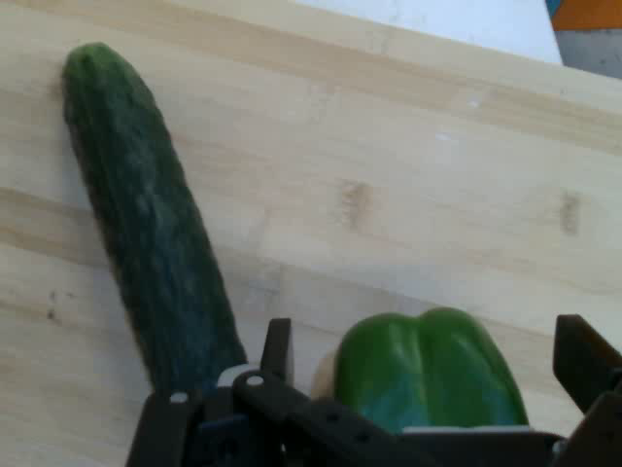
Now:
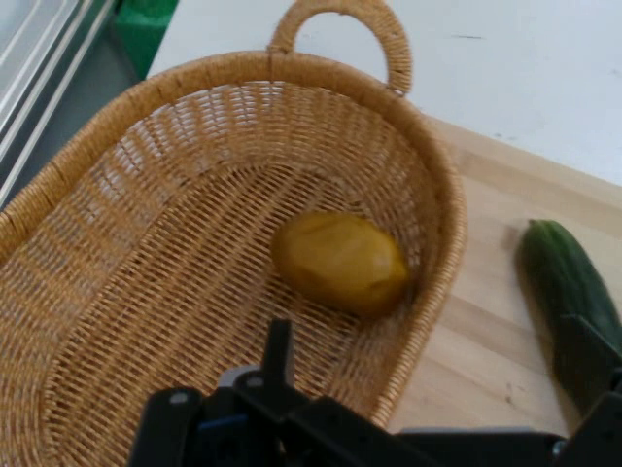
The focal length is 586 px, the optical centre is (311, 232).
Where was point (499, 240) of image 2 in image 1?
[47, 87]
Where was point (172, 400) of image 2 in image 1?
on the gripper
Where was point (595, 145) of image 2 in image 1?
out of view
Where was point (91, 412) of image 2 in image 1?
out of view
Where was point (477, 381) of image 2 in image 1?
[8, 301]
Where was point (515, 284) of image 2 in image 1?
[70, 147]
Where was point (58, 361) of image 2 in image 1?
out of view
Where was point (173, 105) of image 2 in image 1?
out of view
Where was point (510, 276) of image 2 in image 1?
[63, 137]
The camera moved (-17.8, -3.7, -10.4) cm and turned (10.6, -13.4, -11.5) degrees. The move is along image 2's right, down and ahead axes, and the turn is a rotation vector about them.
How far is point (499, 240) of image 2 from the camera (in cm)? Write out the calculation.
In image 1: (47, 87)
Lens distortion: small
Without the rotation = (47, 87) rotated by (-10.6, 13.4, 11.5) degrees = (224, 172)
Parallax in x = 224 − 499 = -275 px
Pixels from centre = 224 − 311 = -87 px
Depth = (focal length × move right − pixels from centre × move ahead) / parallax = (586 × (-17.8) − (-87) × (-10.4)) / (-275) = (-10430.8 − 904.8) / (-275) = -11335.6 / (-275) = 41.2 cm
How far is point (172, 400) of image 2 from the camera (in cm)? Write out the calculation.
In image 1: it moves with the camera, so can't triangulate
Estimated depth ≈ 12.1 cm
